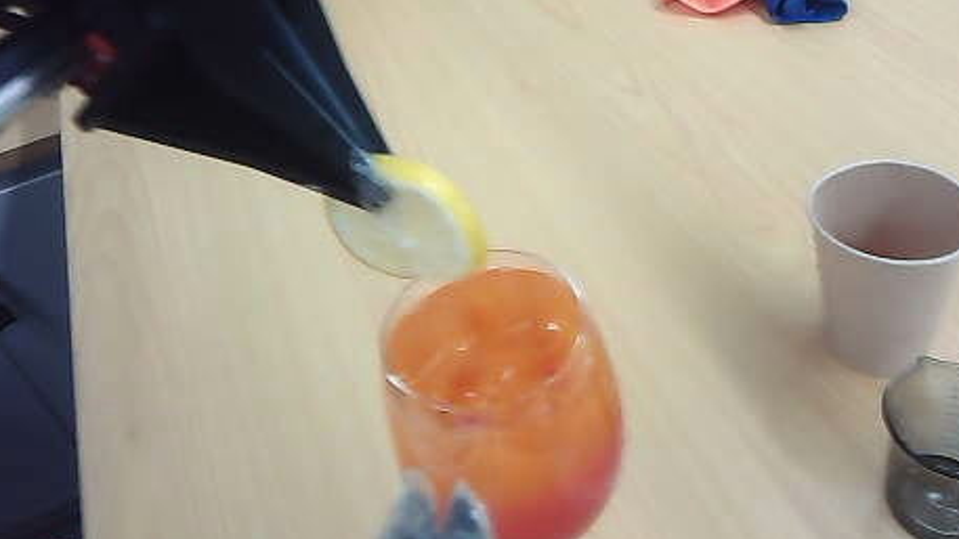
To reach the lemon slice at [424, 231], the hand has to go left.
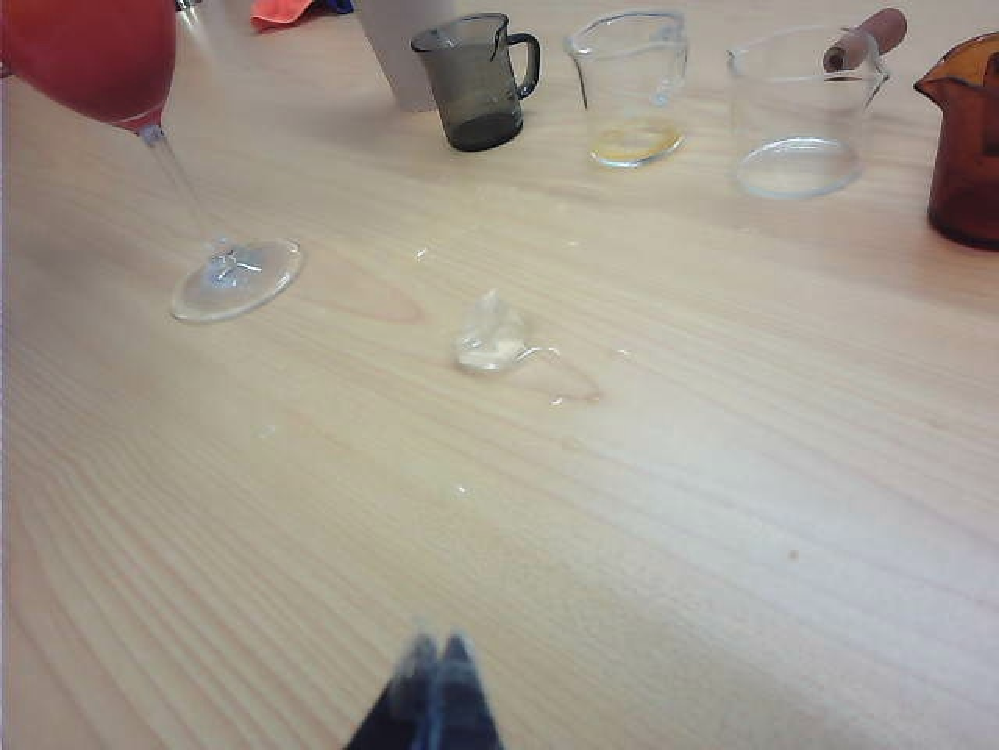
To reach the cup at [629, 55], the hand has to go right.
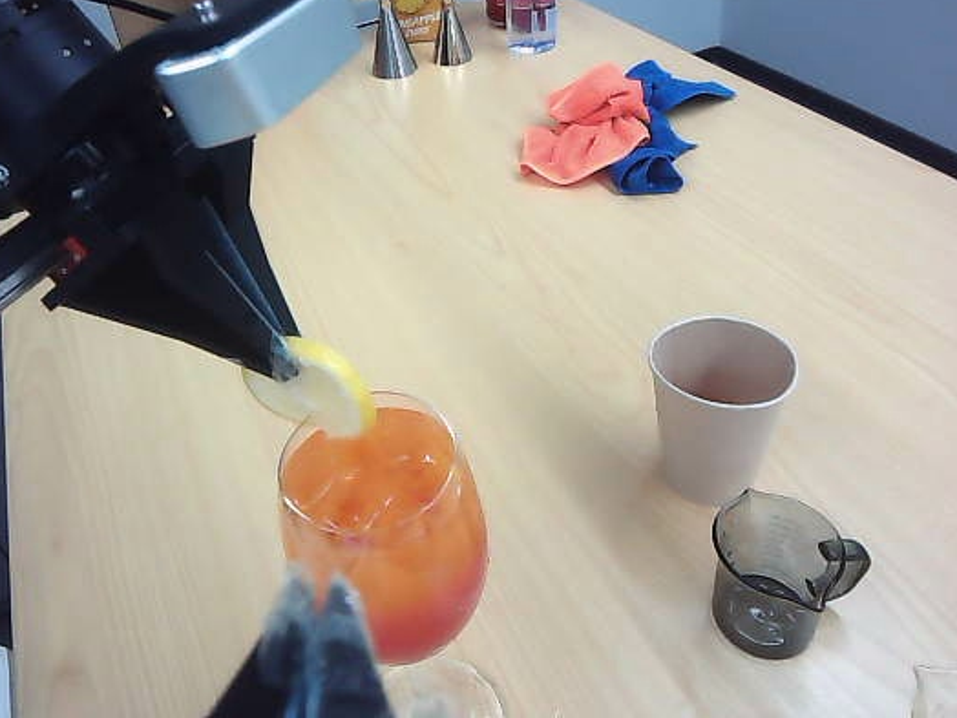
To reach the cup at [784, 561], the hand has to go right.
